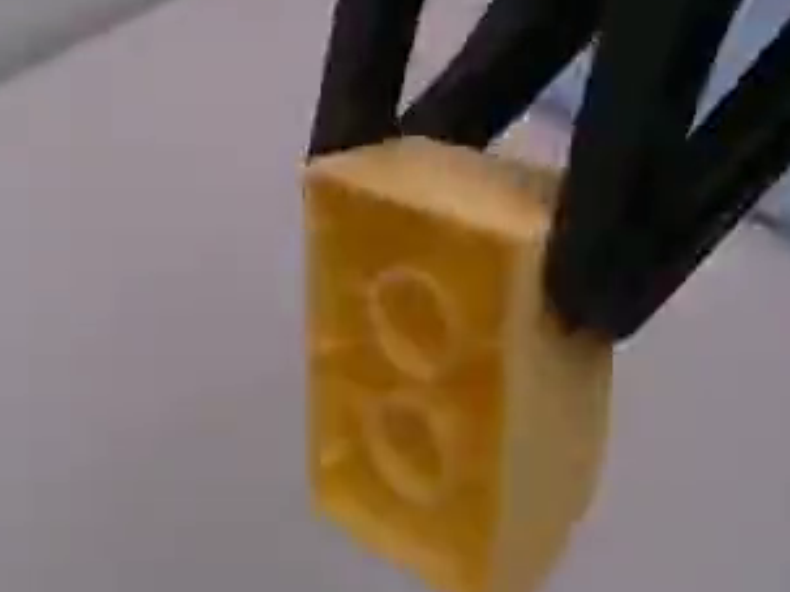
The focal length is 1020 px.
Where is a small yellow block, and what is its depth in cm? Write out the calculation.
Location: (410, 423)
Opposite edges: (309, 386), (612, 380)
Size in pixels = sqrt((612 - 309)^2 + (386 - 380)^2) = 303 px
Real size ≈ 3.5 cm
Depth = focal length * real size / size in pixels = 1020 * 3.5 / 303 = 11.8 cm
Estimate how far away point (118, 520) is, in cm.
35.9
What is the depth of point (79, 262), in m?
0.451
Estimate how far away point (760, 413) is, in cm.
44.7
